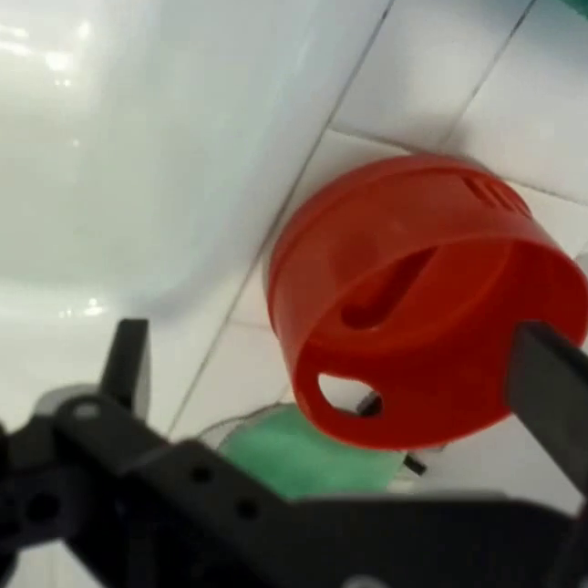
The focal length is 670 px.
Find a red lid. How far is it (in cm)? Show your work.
Position in the image: (376, 302)
Edge pixels: (318, 192), (504, 416)
Span in pixels = √((504 - 318)² + (416 - 192)²) = 291 px
Physical span ≈ 13.5 cm
Distance from the camera = focal length · physical span / span in pixels = 670 · 13.5 / 291 = 31.1 cm
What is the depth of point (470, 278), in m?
0.312
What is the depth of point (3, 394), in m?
0.337
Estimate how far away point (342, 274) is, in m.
0.253
